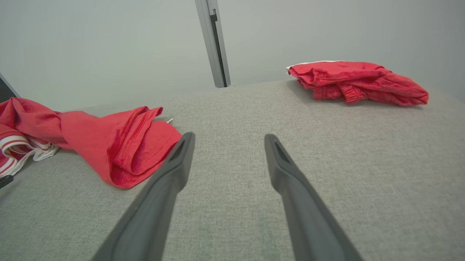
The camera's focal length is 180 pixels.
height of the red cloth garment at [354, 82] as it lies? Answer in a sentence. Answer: Its top is 5.0 centimeters up.
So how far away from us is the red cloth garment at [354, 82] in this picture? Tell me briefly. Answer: Depth: 23.8 centimeters.
